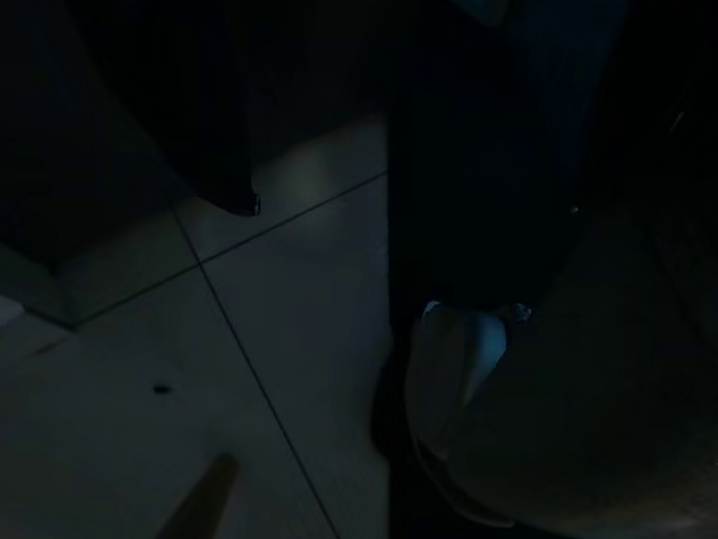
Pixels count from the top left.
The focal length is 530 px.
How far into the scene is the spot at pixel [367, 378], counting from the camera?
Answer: 68.1 centimetres.
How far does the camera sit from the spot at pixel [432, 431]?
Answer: That's 29.9 centimetres.
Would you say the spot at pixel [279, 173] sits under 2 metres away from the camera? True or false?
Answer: True
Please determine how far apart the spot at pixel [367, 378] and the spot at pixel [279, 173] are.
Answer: Around 31.1 centimetres, point to point.
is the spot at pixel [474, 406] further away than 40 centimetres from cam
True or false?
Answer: False
